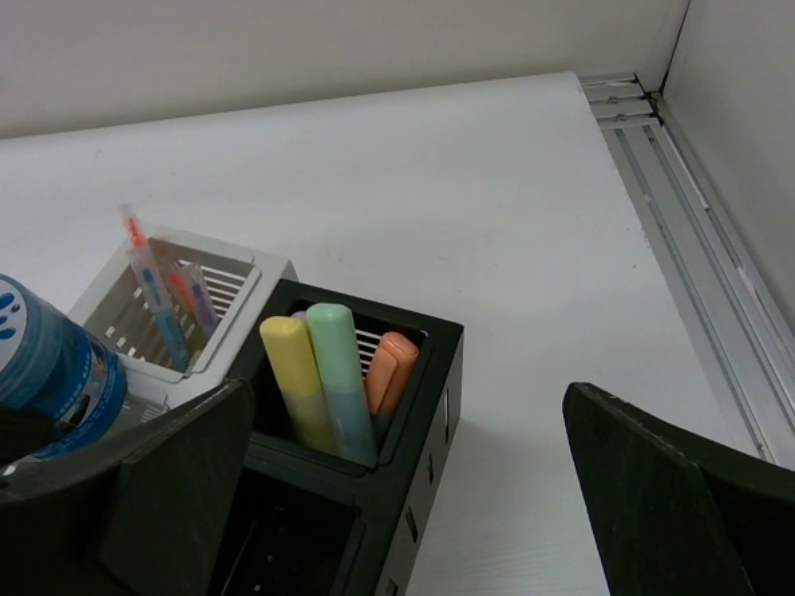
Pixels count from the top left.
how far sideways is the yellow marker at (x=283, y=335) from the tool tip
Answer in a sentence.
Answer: To be in line with the yellow marker at (x=283, y=335), the fingertips should slide 0.059 metres to the left.
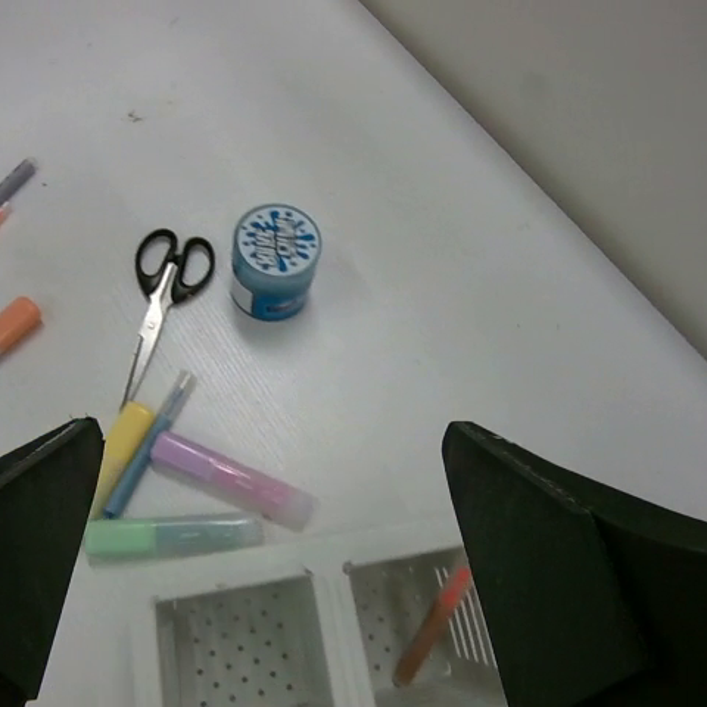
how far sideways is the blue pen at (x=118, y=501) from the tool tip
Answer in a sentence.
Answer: To be in line with the blue pen at (x=118, y=501), the fingertips should slide 0.103 metres to the left.
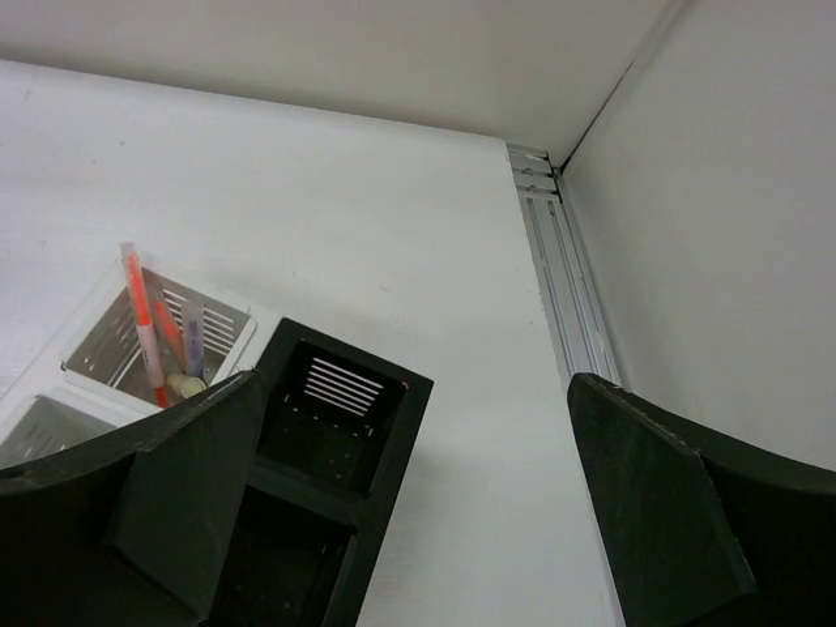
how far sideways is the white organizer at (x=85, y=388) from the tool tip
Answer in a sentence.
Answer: To be in line with the white organizer at (x=85, y=388), the fingertips should slide 0.178 metres to the left.
